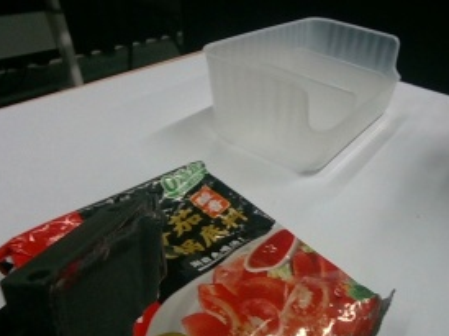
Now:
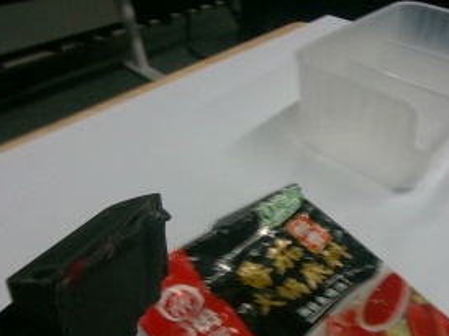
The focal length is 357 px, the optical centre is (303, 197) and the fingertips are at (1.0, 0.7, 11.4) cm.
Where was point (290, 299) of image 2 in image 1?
[183, 254]
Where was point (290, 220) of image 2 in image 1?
[193, 192]
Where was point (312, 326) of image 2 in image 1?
[200, 274]
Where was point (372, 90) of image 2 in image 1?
[269, 75]
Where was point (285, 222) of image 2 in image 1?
[187, 193]
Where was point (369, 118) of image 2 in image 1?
[270, 105]
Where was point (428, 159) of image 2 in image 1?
[330, 145]
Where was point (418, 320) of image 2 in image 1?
[301, 263]
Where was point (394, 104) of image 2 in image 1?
[289, 87]
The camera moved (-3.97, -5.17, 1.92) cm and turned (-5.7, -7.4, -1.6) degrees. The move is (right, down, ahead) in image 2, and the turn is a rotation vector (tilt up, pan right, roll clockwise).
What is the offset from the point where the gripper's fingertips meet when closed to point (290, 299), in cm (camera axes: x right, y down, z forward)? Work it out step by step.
In image 1: (183, 254)
Lens distortion: small
Corrected for the turn = (183, 254) rotated by (5.7, 7.4, 1.6) degrees = (232, 214)
Parallax in y = 214 − 299 = -85 px
Pixels from centre = 214 − 197 = 17 px
Depth = (focal length × move down − pixels from centre × move ahead) / parallax = (357 × (-5.17) − 17 × 1.92) / (-85) = (-1845.69 − 32.64) / (-85) = -1878.33 / (-85) = 22.1 cm
Right of the camera = (x − centre x) × depth / focal length = (290 − 303) × 22.1 / 357 = -0.8 cm
Down from the camera = (y − centre y) × depth / focal length = (299 − 197) × 22.1 / 357 = 6.3 cm
From the fingertips = (right, down, depth) − fingertips = (-0.8, 6.3, 22.1) − (1.0, 0.7, 11.4) = (-1.8, 5.6, 10.7) cm
Between the fingers? no
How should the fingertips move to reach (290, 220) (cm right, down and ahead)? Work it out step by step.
In image 1: (193, 192)
Lens distortion: small
Corrected for the turn = (193, 192) rotated by (5.7, 7.4, 1.6) degrees = (242, 155)
Parallax in y = 155 − 220 = -65 px
Pixels from centre = 155 − 197 = -42 px
Depth = (focal length × move down − pixels from centre × move ahead) / parallax = (357 × (-5.17) − (-42) × 1.92) / (-65) = (-1845.69 − (-80.64)) / (-65) = -1765.05 / (-65) = 27.2 cm
Right of the camera = (x − centre x) × depth / focal length = (290 − 303) × 27.2 / 357 = -1.0 cm
Down from the camera = (y − centre y) × depth / focal length = (220 − 197) × 27.2 / 357 = 1.8 cm
From the fingertips = (right, down, depth) − fingertips = (-1.0, 1.8, 27.2) − (1.0, 0.7, 11.4) = (-2.0, 1.1, 15.8) cm
Between the fingers? no
